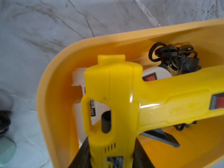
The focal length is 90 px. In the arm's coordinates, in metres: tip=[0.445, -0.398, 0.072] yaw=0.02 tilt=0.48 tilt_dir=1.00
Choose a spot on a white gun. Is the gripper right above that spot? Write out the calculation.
White gun: at (156, 73)
Going straight down, the gripper lands at: (111, 140)
Error right in the image: about 0.050 m
Error up in the image: about 0.064 m
Image right, in the arm's axes = (cos(yaw), sin(yaw)) = (cos(0.02), sin(0.02)) = (1.000, 0.020)
Image up, in the arm's axes = (-sin(yaw), cos(yaw)) = (-0.020, 1.000)
Move = error right * image right + error up * image up = 0.050 * (1.000, 0.020) + 0.064 * (-0.020, 1.000) = (0.049, 0.065) m
Target = tip + move = (0.445, -0.398) + (0.049, 0.065) = (0.494, -0.333) m
Distance to move = sqrt(0.049^2 + 0.065^2) = 0.081 m
Lined up (within 0.02 m)? 0.081 >= 0.02, so no
